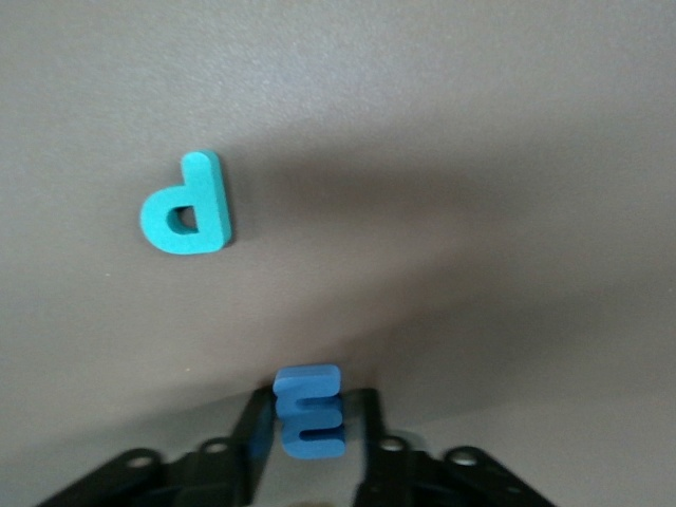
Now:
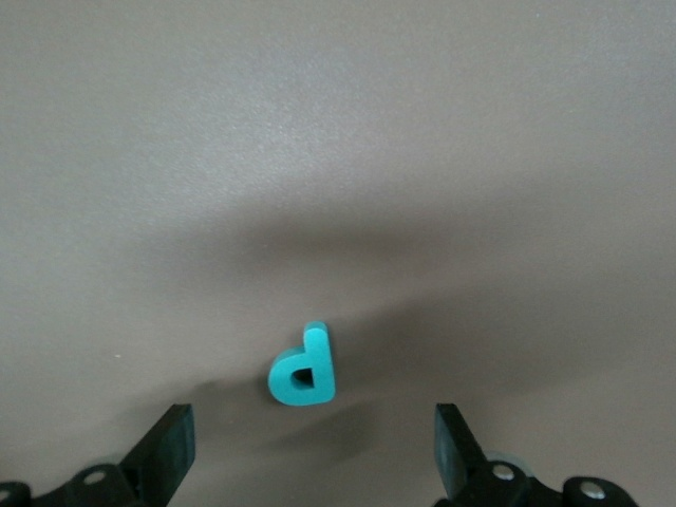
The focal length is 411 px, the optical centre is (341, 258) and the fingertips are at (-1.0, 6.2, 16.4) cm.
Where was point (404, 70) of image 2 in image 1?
out of view
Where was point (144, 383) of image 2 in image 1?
out of view
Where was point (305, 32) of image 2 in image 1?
out of view
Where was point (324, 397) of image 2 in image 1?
[212, 245]
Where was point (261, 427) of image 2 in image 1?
[141, 283]
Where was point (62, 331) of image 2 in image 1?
out of view
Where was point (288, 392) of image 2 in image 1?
[165, 235]
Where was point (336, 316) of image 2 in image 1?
[230, 144]
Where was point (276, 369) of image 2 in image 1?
[148, 204]
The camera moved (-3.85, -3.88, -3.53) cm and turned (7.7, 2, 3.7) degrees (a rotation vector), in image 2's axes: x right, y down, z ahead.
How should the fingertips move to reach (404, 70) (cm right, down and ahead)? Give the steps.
In image 1: out of view, so can't triangulate
Estimated depth ~ 15.2 cm
Right of the camera = (x - centre x) * depth / focal length = (404 - 341) * 15.2 / 411 = 2.3 cm
Down from the camera = (y - centre y) * depth / focal length = (70 - 258) * 15.2 / 411 = -7.0 cm
Offset = (right, down, depth) - fingertips = (2.3, -7.0, 15.2) - (-1.0, 6.2, 16.4) = (3.3, -13.2, -1.2) cm
If I closed now, would that point be between the fingertips? no
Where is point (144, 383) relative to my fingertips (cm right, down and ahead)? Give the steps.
In image 1: out of view, so can't triangulate
Estimated depth ~ 16.3 cm
Right of the camera = (x - centre x) * depth / focal length = (144 - 341) * 16.3 / 411 = -7.8 cm
Down from the camera = (y - centre y) * depth / focal length = (383 - 258) * 16.3 / 411 = 5.0 cm
Offset = (right, down, depth) - fingertips = (-7.8, 5.0, 16.3) - (-1.0, 6.2, 16.4) = (-6.8, -1.2, -0.1) cm
If I closed now, would that point be between the fingertips? no
